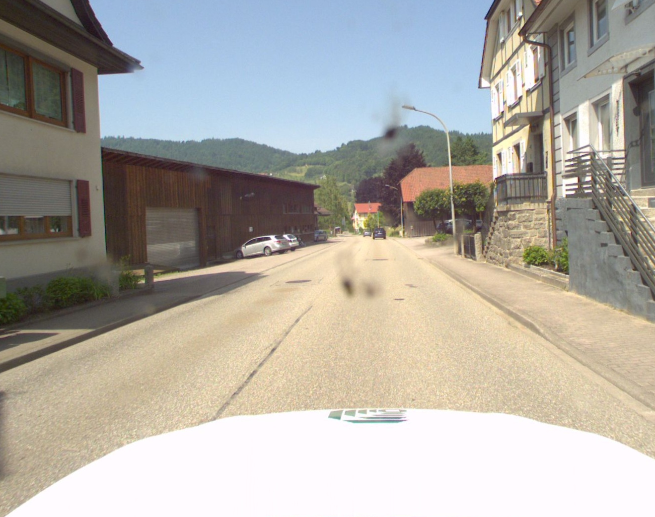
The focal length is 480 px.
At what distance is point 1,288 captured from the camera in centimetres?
750

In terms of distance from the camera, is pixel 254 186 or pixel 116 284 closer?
pixel 116 284

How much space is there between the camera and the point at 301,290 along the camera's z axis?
1263cm

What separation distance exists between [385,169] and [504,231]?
61552 millimetres

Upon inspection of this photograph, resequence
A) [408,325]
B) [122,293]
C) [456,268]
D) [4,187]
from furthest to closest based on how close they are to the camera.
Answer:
1. [456,268]
2. [122,293]
3. [4,187]
4. [408,325]

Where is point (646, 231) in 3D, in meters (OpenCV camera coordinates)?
(5.17, -0.43, 7.42)

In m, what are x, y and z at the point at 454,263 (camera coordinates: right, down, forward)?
(4.82, 0.19, 17.93)

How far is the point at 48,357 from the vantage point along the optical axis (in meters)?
7.18

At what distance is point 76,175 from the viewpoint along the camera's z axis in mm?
13110

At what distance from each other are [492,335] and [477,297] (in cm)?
381

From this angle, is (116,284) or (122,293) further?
(122,293)

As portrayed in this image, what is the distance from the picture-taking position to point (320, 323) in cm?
801

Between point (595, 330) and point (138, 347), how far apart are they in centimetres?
644

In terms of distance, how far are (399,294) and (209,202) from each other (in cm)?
2863

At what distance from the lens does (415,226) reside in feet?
197

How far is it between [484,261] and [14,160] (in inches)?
576

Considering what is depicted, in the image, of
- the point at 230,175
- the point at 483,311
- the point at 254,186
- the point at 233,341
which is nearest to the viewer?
the point at 233,341

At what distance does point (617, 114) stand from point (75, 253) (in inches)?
528

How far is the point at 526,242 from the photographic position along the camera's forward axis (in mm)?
14228

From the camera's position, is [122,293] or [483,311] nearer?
[483,311]

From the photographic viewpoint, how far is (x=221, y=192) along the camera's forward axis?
38868 millimetres

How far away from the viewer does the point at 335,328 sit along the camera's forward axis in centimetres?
756

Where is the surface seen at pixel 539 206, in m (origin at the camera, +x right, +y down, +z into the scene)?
(6.46, -1.56, 14.15)
